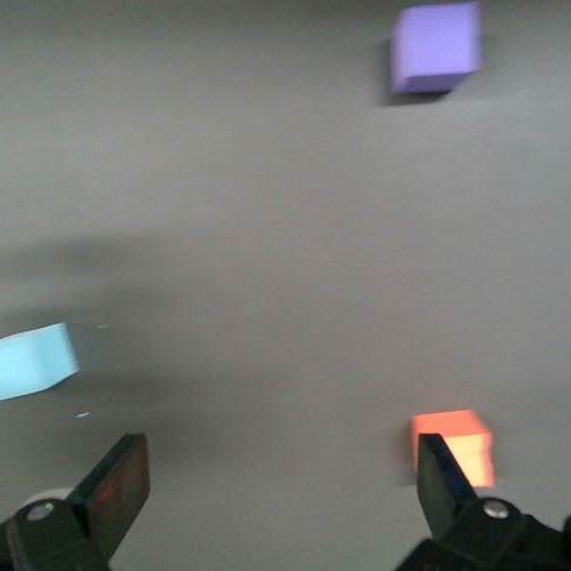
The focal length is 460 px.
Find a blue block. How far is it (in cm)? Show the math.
Location: (26, 359)
Edge pixels: (17, 334), (36, 392)
Span in pixels = sqrt((36 - 17)^2 + (392 - 334)^2) = 61 px
Actual span: about 6.3 cm
Depth = focal length * actual span / span in pixels = 460 * 6.3 / 61 = 47.5 cm
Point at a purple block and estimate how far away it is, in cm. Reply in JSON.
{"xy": [435, 45], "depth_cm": 42.6}
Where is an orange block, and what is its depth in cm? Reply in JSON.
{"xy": [463, 437], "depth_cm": 46.9}
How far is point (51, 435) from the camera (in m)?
0.55
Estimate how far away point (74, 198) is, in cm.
50.5
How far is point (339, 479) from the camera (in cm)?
54.3
